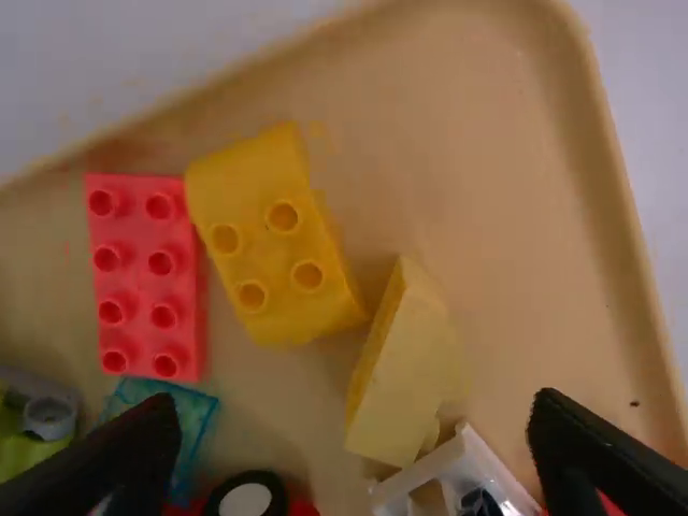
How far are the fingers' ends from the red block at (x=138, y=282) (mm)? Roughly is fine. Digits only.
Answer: 77
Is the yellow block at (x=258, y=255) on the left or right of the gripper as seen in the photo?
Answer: left
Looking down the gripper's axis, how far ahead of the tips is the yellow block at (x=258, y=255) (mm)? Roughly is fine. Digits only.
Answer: 33
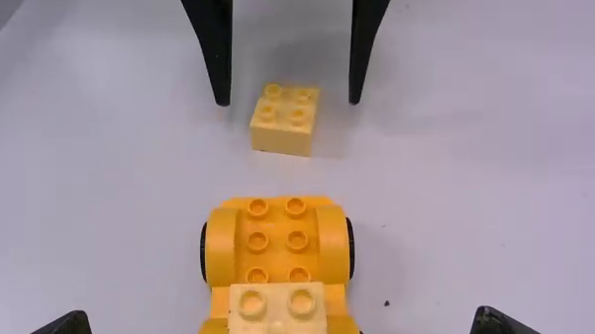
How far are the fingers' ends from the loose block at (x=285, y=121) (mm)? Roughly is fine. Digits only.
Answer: 125
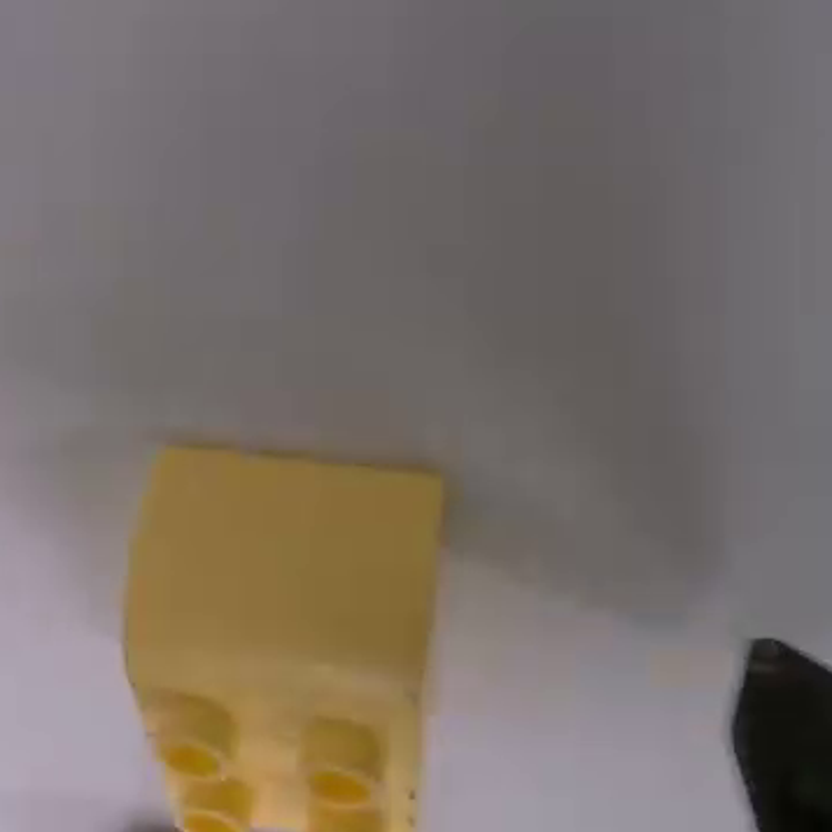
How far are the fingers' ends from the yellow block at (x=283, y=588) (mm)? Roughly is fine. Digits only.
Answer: 14
